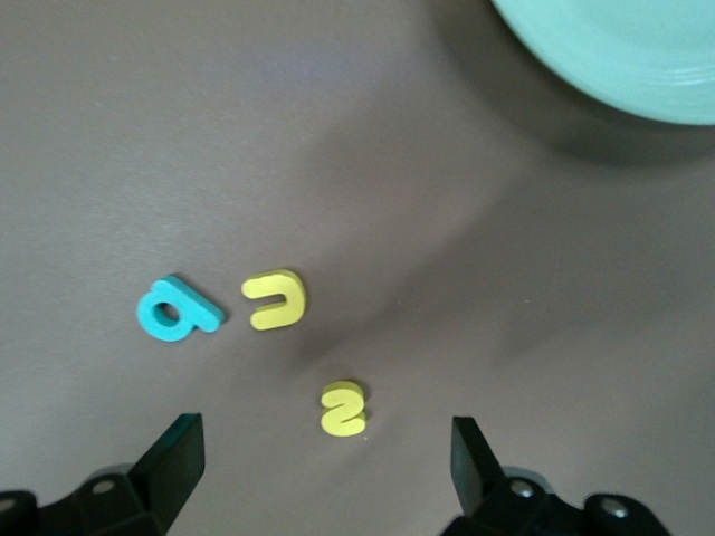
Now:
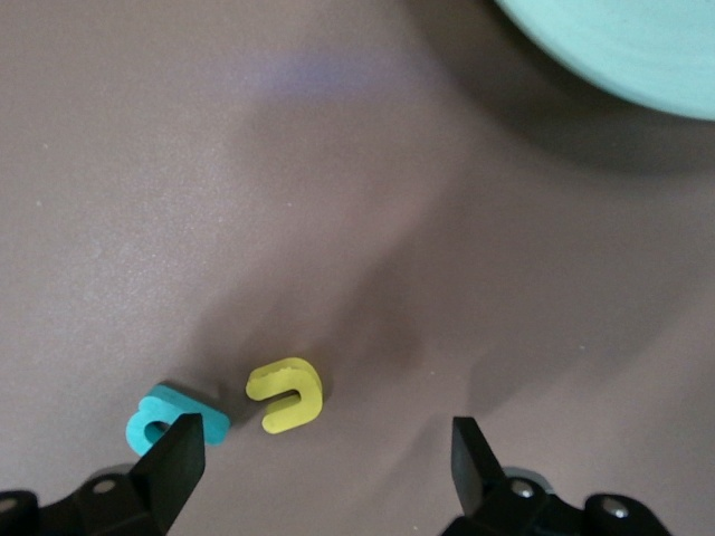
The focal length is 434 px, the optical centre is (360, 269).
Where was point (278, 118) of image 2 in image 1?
[304, 66]
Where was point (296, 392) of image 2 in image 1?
[284, 297]
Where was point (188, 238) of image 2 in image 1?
[215, 153]
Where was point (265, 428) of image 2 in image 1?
[252, 324]
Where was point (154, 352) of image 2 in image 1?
[171, 245]
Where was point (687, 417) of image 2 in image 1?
[605, 375]
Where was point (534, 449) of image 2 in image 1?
[474, 383]
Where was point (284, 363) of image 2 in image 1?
[277, 271]
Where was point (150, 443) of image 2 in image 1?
[156, 320]
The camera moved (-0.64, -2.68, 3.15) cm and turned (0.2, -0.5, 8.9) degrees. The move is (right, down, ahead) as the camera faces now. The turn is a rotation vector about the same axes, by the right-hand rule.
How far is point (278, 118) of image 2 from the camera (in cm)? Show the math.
Match in image 1: (304, 66)
Lens distortion: small
With the camera's turn undone = (304, 66) rotated by (-0.2, 0.5, -8.9) degrees = (277, 79)
Shift in y = 79 - 118 = -39 px
Pixels from centre = 79 - 269 = -190 px
Depth = (focal length * move down - pixels from centre * move ahead) / shift = (434 * (-2.68) - (-190) * 3.15) / (-39) = (-1163.12 - (-598.5)) / (-39) = -564.62 / (-39) = 14.5 cm
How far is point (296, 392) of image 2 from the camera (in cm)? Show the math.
Match in image 1: (284, 297)
Lens distortion: small
With the camera's turn undone = (284, 297) rotated by (-0.2, 0.5, -8.9) degrees = (293, 310)
Shift in y = 310 - 392 = -82 px
Pixels from centre = 310 - 269 = 41 px
Depth = (focal length * move down - pixels from centre * move ahead) / shift = (434 * (-2.68) - 41 * 3.15) / (-82) = (-1163.12 - 129.15) / (-82) = -1292.27 / (-82) = 15.8 cm
